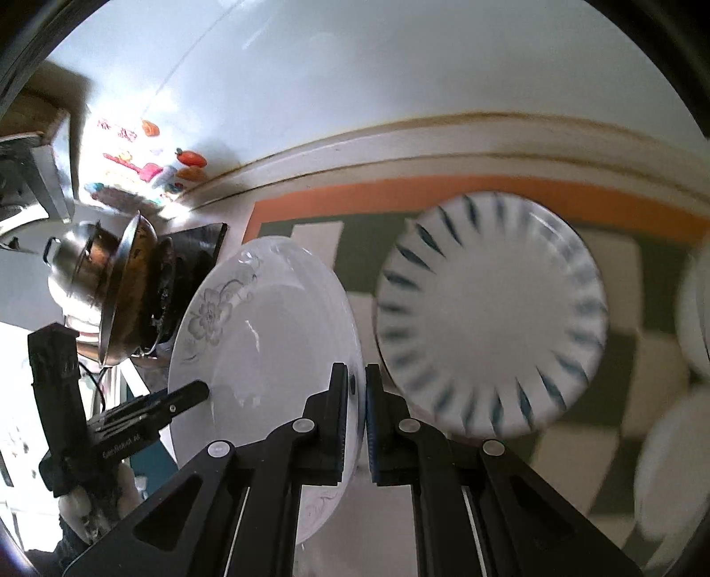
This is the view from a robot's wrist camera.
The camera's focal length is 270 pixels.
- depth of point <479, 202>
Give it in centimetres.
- I'd say 20cm.
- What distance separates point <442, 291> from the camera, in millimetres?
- Roughly 221mm.
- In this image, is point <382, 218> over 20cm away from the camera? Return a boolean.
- True
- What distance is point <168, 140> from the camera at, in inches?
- Around 11in.
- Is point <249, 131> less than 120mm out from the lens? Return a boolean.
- False
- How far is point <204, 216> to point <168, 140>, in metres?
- Somewhere around 0.23m.
